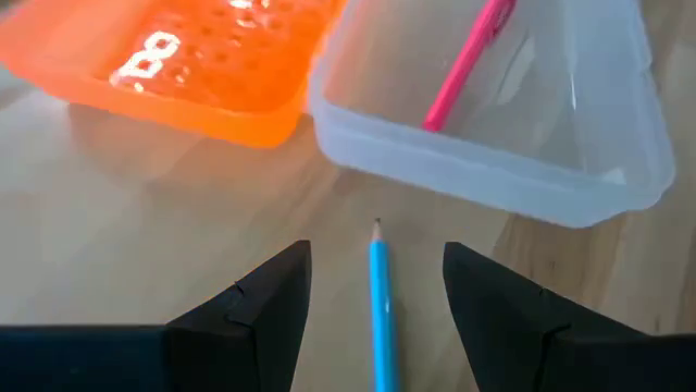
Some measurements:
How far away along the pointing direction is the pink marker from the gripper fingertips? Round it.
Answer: The pink marker: 8 cm.
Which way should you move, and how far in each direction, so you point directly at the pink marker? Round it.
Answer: Needs 3 cm right and 3 cm up to point at the pink marker.
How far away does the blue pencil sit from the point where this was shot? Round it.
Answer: I'd estimate 13 cm.
